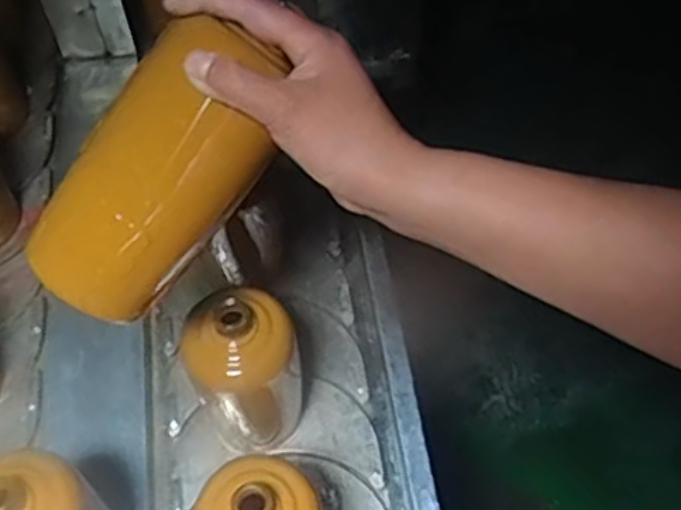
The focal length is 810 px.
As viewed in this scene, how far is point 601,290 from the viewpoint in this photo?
0.376 metres

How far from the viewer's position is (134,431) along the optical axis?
2.246 feet

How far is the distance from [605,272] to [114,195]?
0.791 feet

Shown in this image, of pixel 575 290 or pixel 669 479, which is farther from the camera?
pixel 669 479

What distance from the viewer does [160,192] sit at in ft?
1.330

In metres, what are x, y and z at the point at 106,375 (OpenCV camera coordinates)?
(-0.204, 0.105, 0.712)

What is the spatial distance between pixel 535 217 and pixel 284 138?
12.4cm

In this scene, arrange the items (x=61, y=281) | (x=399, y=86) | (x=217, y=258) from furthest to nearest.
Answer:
1. (x=399, y=86)
2. (x=217, y=258)
3. (x=61, y=281)

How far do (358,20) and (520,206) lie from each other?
2.038 feet

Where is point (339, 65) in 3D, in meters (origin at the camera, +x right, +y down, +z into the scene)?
(-0.001, -0.092, 0.390)

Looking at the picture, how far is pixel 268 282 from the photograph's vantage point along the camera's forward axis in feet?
2.429

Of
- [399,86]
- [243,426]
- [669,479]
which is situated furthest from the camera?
[669,479]

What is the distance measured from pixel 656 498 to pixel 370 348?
0.832 m

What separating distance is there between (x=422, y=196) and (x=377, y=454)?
1.168 ft

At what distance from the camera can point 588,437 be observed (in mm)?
1361

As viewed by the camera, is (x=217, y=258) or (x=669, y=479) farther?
(x=669, y=479)

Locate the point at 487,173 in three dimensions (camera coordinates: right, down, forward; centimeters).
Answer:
(6.9, -3.8, 37.8)

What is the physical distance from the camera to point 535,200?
1.230ft

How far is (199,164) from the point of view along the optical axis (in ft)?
1.320

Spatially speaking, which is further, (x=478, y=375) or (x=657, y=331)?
(x=478, y=375)

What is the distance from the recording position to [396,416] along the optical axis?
695mm

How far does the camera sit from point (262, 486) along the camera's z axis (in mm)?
507

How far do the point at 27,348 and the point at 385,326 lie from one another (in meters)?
0.327
